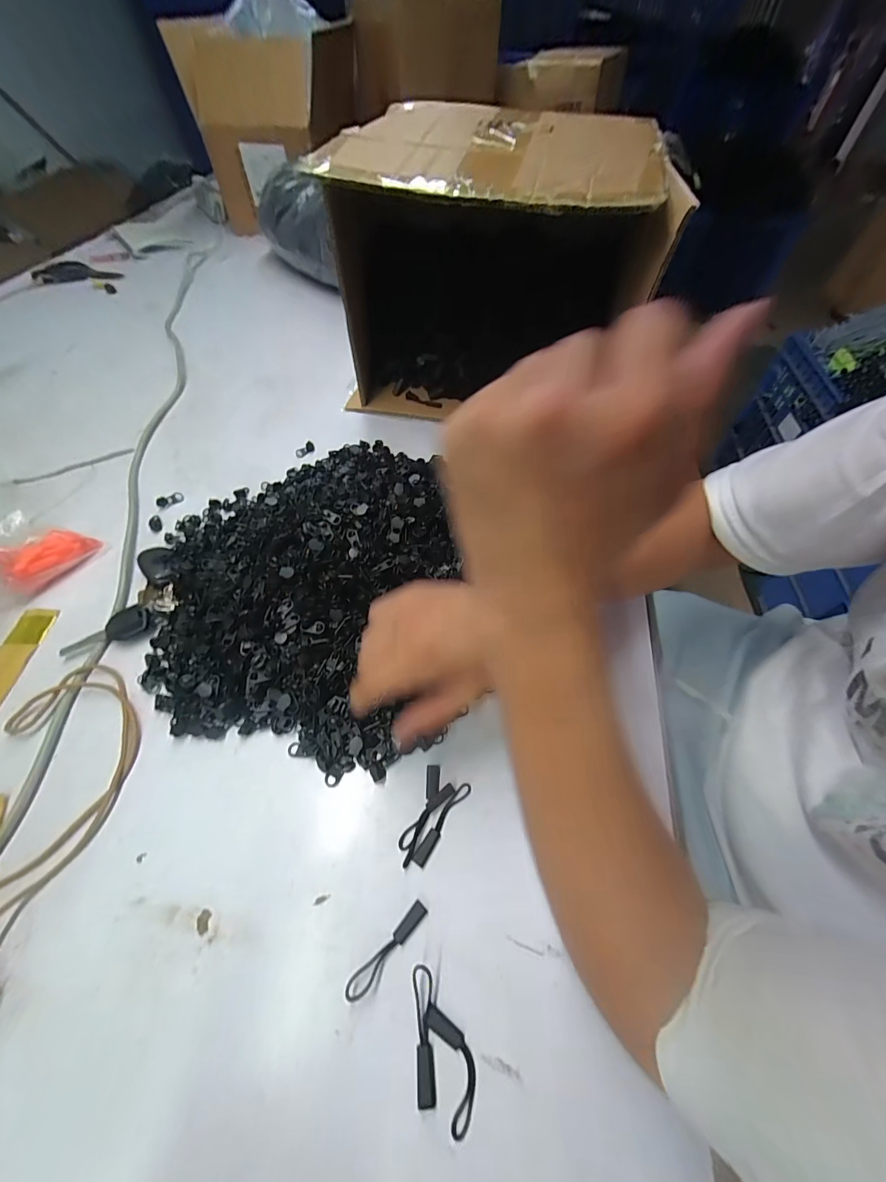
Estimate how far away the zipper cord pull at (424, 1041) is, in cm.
22.5
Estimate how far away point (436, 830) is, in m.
0.283
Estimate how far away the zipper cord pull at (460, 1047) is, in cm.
21.9
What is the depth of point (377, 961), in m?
0.240
